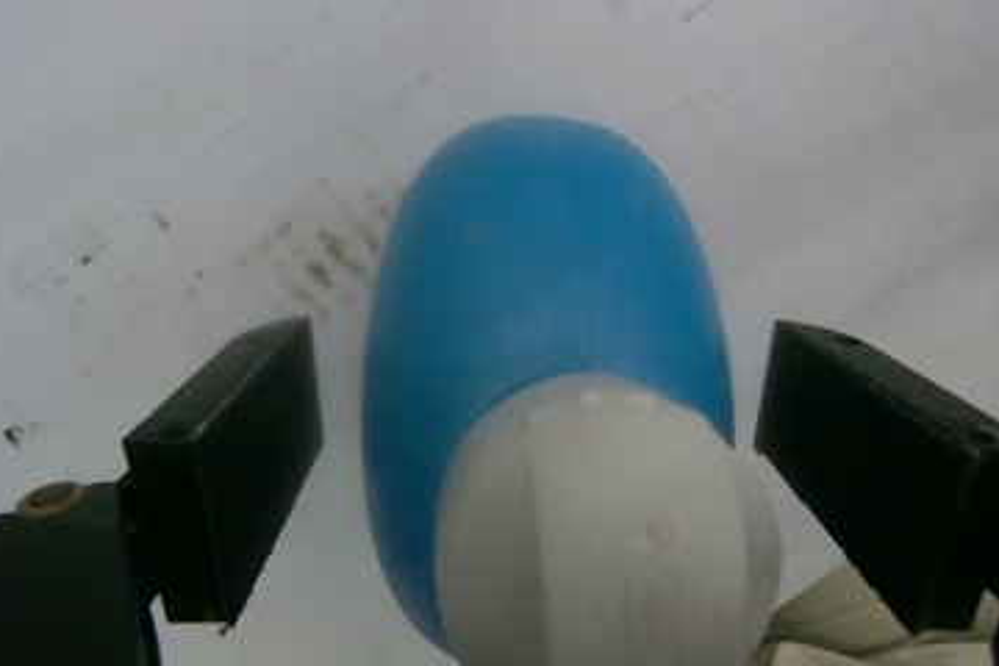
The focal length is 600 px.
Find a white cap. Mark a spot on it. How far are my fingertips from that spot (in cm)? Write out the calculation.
Where the fingertips would meet: pixel (531, 373), depth ≈ 11.4 cm
White cap: pixel (609, 559), depth ≈ 4.7 cm
Forward = object depth − fingertip depth = 4.7 − 11.4 = -6.7 cm
Right of the fingertips ≈ 0.1 cm
Down from the fingertips ≈ 1.0 cm
Straight-line distance = √(forward² + right² + down²) = √((-6.7)² + 0.1² + 1.0²) = 6.8 cm
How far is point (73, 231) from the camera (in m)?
0.223
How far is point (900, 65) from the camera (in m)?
0.240
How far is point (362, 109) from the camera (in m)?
0.225
